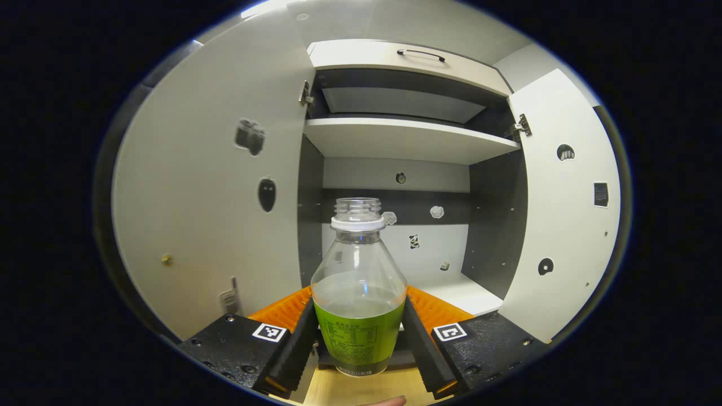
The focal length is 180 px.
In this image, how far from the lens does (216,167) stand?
105mm

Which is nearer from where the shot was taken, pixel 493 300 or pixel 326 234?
pixel 493 300

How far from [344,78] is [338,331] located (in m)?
0.512

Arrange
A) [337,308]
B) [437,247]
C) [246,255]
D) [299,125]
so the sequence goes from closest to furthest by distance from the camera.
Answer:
[337,308] → [246,255] → [299,125] → [437,247]

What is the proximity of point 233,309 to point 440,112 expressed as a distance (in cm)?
73.1

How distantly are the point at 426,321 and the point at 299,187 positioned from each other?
0.344m

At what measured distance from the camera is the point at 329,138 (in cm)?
39.5

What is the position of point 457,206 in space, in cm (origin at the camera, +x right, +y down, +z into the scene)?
(34.6, 0.2, 57.2)

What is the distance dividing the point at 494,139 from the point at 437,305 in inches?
16.23

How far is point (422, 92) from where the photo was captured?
387 millimetres

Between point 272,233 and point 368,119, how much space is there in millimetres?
281

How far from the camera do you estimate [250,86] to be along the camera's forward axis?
0.116 m

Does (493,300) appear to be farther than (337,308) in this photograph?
Yes

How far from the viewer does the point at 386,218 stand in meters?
0.580

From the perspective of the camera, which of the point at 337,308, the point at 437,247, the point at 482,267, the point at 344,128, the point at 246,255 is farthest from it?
the point at 437,247

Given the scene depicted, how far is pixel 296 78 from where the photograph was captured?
21.3 centimetres

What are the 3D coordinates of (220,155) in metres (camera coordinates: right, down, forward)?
(-0.112, -0.045, 0.107)

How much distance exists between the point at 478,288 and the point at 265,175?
2.125 ft

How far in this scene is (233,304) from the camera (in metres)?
0.110

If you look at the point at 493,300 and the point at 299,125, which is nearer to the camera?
the point at 299,125

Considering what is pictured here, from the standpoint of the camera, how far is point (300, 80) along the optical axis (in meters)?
0.230

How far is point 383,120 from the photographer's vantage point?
311mm

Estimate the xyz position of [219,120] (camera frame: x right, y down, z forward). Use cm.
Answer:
(-11.2, -7.7, 9.5)
